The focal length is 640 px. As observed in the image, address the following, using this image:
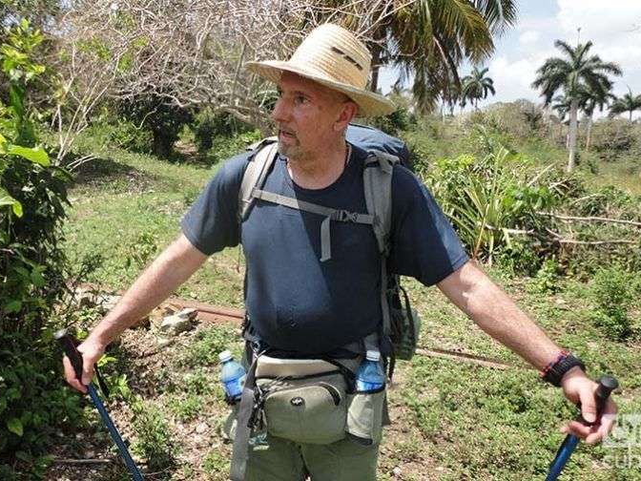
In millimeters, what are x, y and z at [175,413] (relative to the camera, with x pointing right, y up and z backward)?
(-847, -1015, -3715)

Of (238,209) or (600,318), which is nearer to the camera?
(238,209)

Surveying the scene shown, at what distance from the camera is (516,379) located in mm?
4478

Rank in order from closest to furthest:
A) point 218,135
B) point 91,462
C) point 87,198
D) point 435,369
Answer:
point 91,462
point 435,369
point 87,198
point 218,135

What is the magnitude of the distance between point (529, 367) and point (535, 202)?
3.92 meters

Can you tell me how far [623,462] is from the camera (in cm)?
355

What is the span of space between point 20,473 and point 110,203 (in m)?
8.71

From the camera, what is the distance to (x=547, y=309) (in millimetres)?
6481

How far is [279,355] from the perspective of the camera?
6.77ft

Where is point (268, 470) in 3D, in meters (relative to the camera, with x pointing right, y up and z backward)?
(-0.18, -0.79, -2.18)

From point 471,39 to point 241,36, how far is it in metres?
8.55

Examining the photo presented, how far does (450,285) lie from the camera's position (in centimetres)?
189

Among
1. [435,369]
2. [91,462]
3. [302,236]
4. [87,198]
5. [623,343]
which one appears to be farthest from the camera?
[87,198]

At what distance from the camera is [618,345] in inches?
217

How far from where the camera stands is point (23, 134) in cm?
271

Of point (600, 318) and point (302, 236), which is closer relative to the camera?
point (302, 236)

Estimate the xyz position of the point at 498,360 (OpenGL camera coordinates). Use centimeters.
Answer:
(139, -93, -498)

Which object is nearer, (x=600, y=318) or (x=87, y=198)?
(x=600, y=318)

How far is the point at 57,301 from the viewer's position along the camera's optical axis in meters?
3.38

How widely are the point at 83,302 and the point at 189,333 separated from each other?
2.71 feet

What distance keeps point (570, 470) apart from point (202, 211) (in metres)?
2.60

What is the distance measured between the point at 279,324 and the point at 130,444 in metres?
1.85

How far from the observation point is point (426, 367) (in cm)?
469
